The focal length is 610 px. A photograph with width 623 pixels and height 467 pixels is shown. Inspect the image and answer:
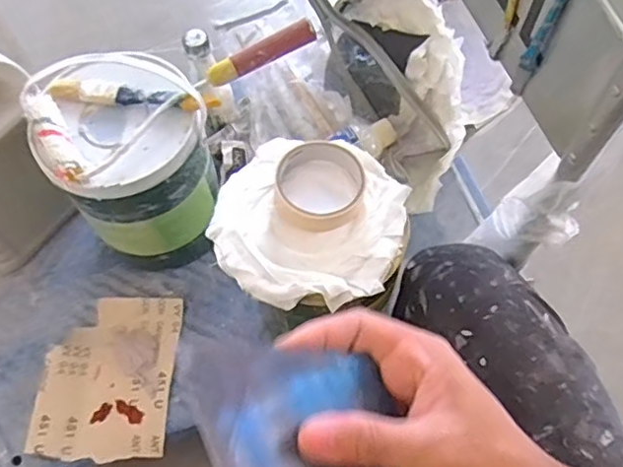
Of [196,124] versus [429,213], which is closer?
[196,124]

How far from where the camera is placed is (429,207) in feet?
2.570

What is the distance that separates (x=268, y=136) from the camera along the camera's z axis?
2.715 ft

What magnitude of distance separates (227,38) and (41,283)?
1.310ft

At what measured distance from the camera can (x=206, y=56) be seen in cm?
69.7

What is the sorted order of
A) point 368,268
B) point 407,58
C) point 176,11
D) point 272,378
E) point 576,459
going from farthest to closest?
point 176,11
point 407,58
point 368,268
point 576,459
point 272,378

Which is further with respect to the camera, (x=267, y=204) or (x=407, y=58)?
(x=407, y=58)

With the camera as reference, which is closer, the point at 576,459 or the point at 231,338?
the point at 576,459

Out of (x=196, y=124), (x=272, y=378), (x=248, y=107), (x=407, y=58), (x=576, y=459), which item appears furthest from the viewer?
(x=248, y=107)

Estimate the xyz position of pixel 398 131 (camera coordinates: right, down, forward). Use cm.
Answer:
(10.9, -12.8, 76.6)

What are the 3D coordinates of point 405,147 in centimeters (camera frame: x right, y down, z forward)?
(12.1, -11.1, 78.7)

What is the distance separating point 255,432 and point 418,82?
558 millimetres

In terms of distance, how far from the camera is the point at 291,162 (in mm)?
593

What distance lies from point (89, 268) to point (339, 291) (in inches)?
15.58

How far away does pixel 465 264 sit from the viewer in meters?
0.589

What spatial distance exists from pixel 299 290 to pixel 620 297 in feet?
1.871

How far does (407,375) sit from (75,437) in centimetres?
51.8

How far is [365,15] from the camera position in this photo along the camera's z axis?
2.607 feet

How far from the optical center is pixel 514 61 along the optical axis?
0.540 m

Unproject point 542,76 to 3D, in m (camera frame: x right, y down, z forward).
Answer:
(0.191, -0.130, 0.506)

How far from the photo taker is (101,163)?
23.58 inches

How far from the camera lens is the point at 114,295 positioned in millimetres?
777

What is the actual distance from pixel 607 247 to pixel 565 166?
0.456 meters
